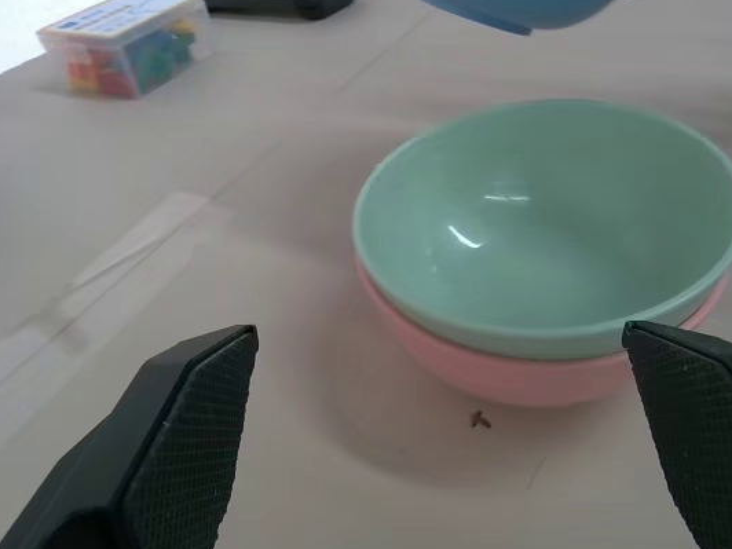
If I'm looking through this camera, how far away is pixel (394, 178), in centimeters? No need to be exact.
I'd say 24 centimeters.

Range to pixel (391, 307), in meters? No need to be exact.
Roughly 0.19 meters.

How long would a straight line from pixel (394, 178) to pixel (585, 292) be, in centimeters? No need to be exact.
I get 10 centimeters.

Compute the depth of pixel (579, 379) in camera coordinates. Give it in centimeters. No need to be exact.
Estimated at 17 centimeters.

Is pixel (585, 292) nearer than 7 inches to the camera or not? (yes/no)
No.

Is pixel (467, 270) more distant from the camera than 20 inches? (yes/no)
No.

